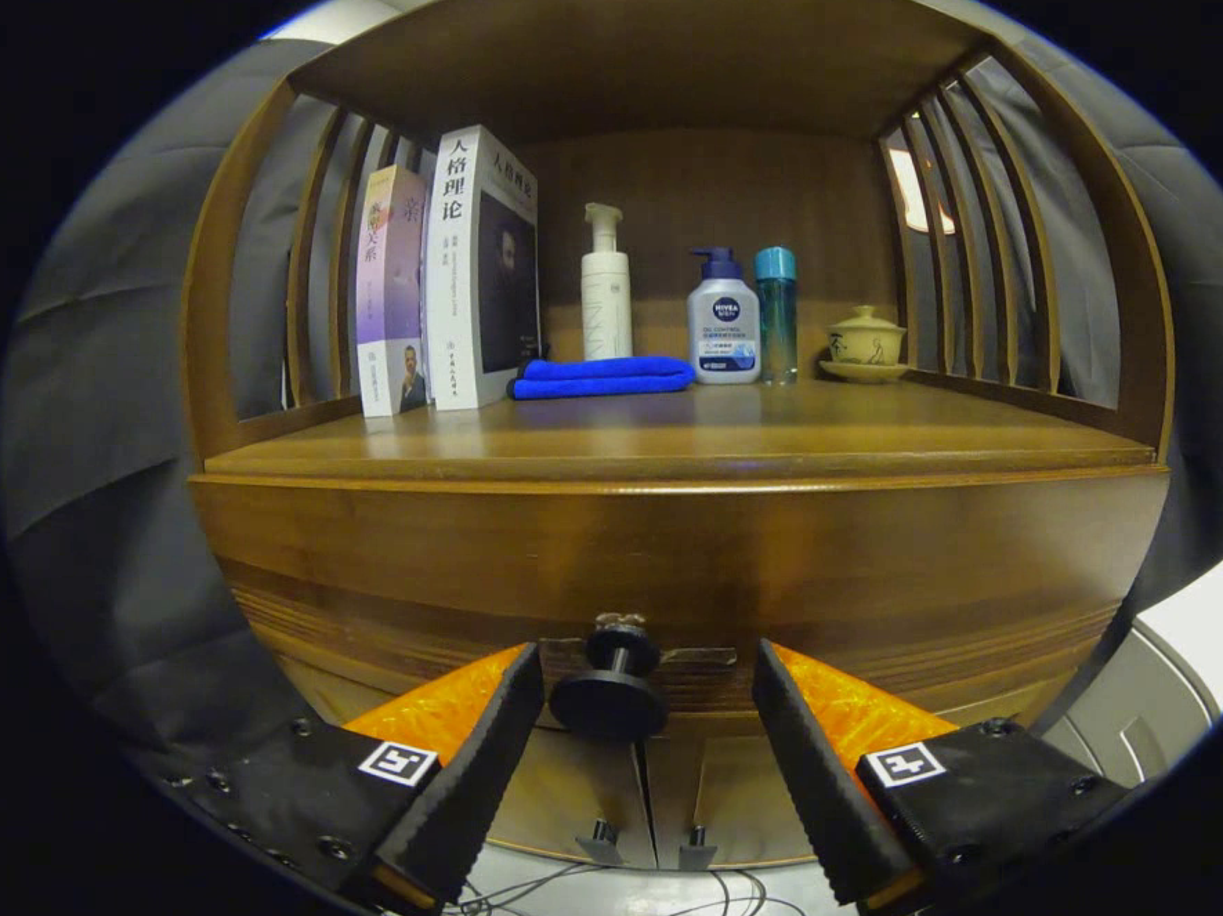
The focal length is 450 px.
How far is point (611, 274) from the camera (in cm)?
35.0
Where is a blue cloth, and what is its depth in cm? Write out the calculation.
Pixel: (644, 375)
Opposite edges: (512, 381), (693, 373)
Size in the image = √((693 − 512)² + (381 − 373)²) = 181 px
True size ≈ 13.4 cm
Depth = focal length × true size / size in the image = 450 × 13.4 / 181 = 33.3 cm
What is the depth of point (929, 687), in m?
0.167
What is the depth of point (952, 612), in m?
0.154
